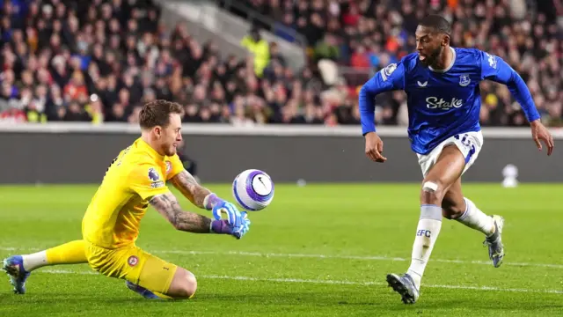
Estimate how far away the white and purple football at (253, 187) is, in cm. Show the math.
Opposite edges: (232, 189), (274, 189)
Actual size ≈ 27.5 cm
Size in the image = 274 − 232 = 42 px
Focal length ≈ 2220 px
Distance = focal length × actual size ÷ size in the image = 2220 × 27.5 ÷ 42 = 1453.6 cm
